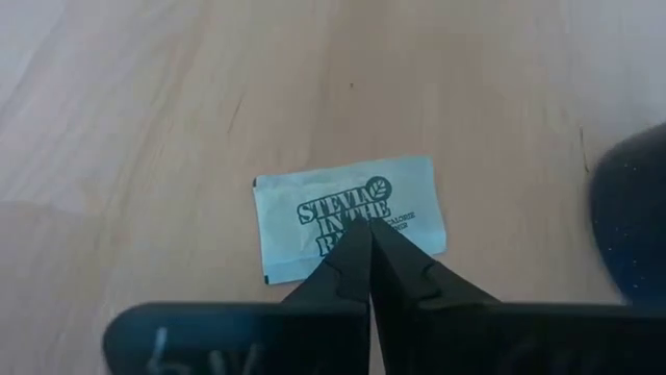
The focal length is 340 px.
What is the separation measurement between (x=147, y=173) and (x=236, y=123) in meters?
0.03

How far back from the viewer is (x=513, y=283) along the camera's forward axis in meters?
0.12

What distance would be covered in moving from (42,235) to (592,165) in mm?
198

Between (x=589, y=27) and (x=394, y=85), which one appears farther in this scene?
(x=589, y=27)

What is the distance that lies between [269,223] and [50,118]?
75 mm

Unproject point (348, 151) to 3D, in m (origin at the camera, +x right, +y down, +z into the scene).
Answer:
(0.006, -0.013, 0.120)

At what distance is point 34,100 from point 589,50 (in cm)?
22.9

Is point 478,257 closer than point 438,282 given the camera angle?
No

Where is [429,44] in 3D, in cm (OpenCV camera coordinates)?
(4.2, -6.1, 14.3)

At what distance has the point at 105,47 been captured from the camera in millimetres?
114

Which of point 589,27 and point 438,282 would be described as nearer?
point 438,282

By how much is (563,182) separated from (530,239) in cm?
3.1

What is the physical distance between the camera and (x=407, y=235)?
0.372ft

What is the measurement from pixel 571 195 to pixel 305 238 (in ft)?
0.35

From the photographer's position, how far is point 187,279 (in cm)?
9.7

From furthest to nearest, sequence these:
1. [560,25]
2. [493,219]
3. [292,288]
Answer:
[560,25]
[493,219]
[292,288]

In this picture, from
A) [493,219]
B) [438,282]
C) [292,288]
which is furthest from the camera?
[493,219]

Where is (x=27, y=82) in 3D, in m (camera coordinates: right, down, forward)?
(-0.096, -0.033, 0.105)

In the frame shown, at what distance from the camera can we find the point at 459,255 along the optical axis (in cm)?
11.6

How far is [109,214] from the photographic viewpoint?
98mm

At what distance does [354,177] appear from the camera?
11.7 cm

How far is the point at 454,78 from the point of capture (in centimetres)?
14.0

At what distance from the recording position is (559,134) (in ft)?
0.47
